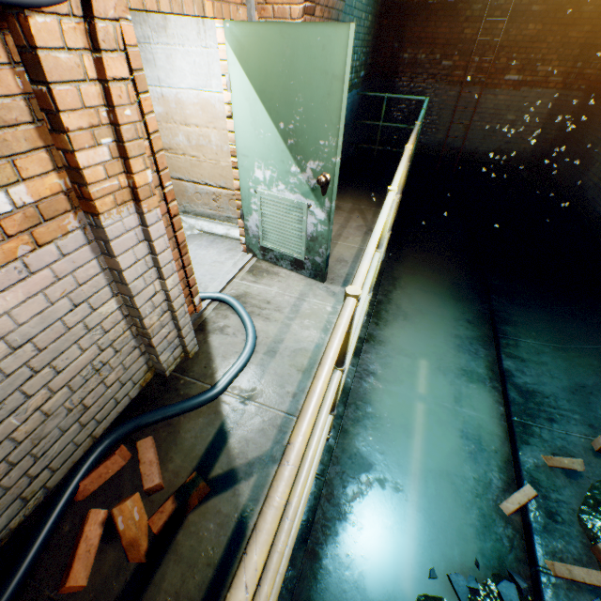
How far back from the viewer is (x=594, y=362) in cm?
350

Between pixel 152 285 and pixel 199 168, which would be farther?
pixel 199 168

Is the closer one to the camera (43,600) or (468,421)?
(43,600)

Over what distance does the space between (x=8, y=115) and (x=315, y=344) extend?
224 centimetres

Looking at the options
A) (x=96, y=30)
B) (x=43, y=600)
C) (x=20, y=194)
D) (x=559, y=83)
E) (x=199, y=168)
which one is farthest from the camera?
(x=559, y=83)

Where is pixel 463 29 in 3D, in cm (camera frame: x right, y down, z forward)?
(357, -593, 658)

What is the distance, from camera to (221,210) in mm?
3867

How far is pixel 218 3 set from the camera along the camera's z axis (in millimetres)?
2156

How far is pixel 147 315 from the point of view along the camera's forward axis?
1.98m

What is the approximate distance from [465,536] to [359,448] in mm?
1036

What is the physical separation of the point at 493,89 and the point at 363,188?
15.2ft

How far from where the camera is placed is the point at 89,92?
125 cm

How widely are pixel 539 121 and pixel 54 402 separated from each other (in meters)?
9.98

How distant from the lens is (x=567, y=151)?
6.62m

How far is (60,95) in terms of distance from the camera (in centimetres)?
116

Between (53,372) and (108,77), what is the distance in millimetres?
1437

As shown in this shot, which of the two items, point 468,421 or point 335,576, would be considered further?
point 468,421

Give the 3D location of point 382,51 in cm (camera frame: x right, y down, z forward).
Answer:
(192, -582, 702)

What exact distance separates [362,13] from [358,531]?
292 inches

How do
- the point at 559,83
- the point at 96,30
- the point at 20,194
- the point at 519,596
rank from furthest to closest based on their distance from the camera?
the point at 559,83 > the point at 519,596 > the point at 20,194 > the point at 96,30

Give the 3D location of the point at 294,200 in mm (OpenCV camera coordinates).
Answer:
(-58, -956, 2871)

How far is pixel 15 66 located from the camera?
42.7 inches

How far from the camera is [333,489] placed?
269 cm
